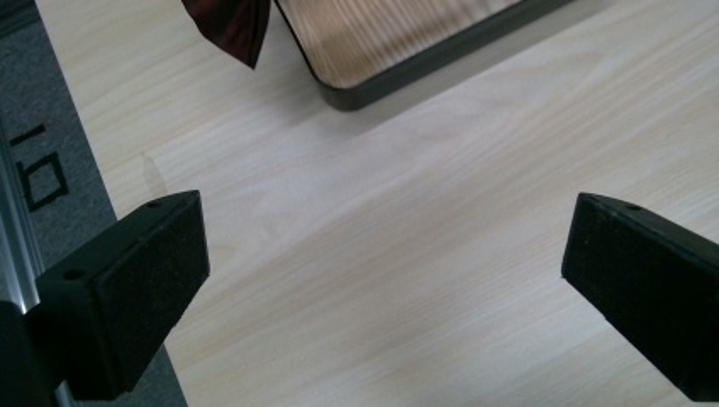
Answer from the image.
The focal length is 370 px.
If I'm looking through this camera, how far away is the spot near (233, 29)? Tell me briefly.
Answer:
Roughly 6.9 inches.
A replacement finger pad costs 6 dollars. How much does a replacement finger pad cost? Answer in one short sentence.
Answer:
A replacement finger pad costs 6 dollars.
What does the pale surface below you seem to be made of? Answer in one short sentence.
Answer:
It seems to be made of wood or a wood-look laminate.
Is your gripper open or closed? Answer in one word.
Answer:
Open
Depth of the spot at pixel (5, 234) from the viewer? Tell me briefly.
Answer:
Depth: 35.7 inches.
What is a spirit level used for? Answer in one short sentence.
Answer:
A spirit level is used to check whether a surface is level or upright.
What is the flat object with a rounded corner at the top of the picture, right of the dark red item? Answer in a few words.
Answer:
A wood-grain tray with a dark rim
